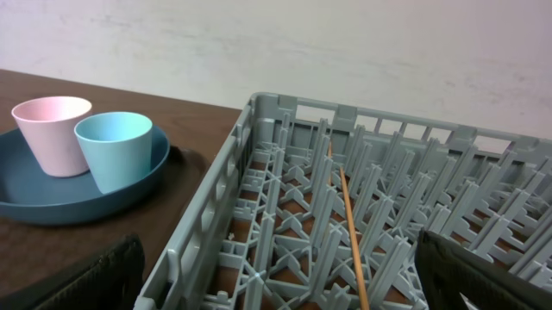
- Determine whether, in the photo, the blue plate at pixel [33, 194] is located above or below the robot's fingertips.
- Above
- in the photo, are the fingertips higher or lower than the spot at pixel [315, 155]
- Lower
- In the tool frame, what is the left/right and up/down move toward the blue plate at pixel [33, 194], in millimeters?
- Left 277 millimetres, down 103 millimetres
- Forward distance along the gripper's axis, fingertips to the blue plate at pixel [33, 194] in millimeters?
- 196 millimetres
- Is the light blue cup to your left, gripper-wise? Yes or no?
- Yes
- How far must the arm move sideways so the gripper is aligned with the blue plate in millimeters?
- Left 277 millimetres
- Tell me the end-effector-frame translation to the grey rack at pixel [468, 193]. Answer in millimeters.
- Right 219 millimetres, down 100 millimetres, forward 197 millimetres
